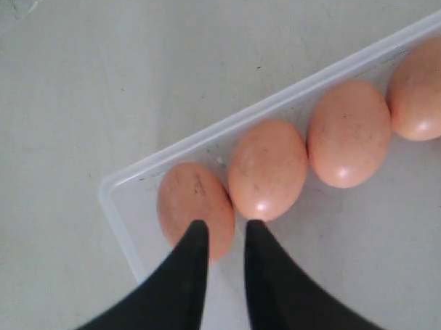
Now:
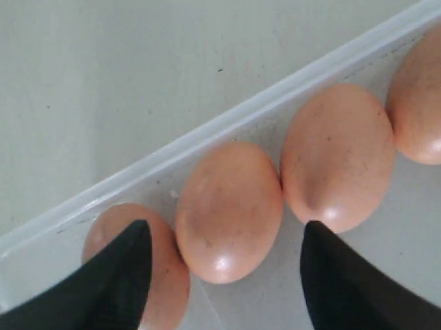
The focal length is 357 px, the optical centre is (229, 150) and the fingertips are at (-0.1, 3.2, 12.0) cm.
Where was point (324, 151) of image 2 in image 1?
[341, 125]
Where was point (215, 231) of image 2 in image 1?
[261, 179]
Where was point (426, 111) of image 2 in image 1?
[414, 101]
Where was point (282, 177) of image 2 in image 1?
[307, 144]
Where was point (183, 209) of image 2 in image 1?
[234, 165]
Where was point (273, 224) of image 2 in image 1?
[301, 178]
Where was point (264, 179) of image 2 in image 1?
[295, 145]
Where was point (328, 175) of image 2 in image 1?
[344, 142]
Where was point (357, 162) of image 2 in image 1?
[364, 134]
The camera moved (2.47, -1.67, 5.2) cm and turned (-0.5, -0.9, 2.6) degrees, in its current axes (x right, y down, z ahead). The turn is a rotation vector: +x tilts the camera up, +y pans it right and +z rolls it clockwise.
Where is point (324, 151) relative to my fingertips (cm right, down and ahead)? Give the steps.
In image 1: (341, 125)
Lens distortion: small
Without the rotation = (341, 125) rotated by (0.5, 0.9, -2.6) degrees = (346, 117)
Disparity in y = 117 - 151 = -34 px
Pixels from centre = 117 - 150 = -33 px
Depth = (focal length * move down - pixels from centre * move ahead) / disparity = (357 * (-1.67) - (-33) * 5.2) / (-34) = (-596.19 - (-171.6)) / (-34) = -424.59 / (-34) = 12.5 cm
Right of the camera = (x - centre x) * depth / focal length = (324 - 229) * 12.5 / 357 = 3.3 cm
Down from the camera = (y - centre y) * depth / focal length = (151 - 150) * 12.5 / 357 = 0.0 cm
From the fingertips = (right, down, depth) - fingertips = (3.3, 0.0, 12.5) - (-0.1, 3.2, 12.0) = (3.4, -3.2, 0.5) cm
Between the fingers? no
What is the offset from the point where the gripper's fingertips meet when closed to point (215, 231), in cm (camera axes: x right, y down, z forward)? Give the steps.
In image 1: (261, 179)
Lens distortion: small
Without the rotation = (261, 179) rotated by (0.5, 0.9, -2.6) degrees = (268, 174)
Disparity in y = 174 - 231 = -57 px
Pixels from centre = 174 - 150 = 24 px
Depth = (focal length * move down - pixels from centre * move ahead) / disparity = (357 * (-1.67) - 24 * 5.2) / (-57) = (-596.19 - 124.8) / (-57) = -720.99 / (-57) = 12.6 cm
Right of the camera = (x - centre x) * depth / focal length = (215 - 229) * 12.6 / 357 = -0.5 cm
Down from the camera = (y - centre y) * depth / focal length = (231 - 150) * 12.6 / 357 = 2.9 cm
From the fingertips = (right, down, depth) - fingertips = (-0.5, 2.9, 12.6) - (-0.1, 3.2, 12.0) = (-0.4, -0.3, 0.6) cm
Between the fingers? maybe
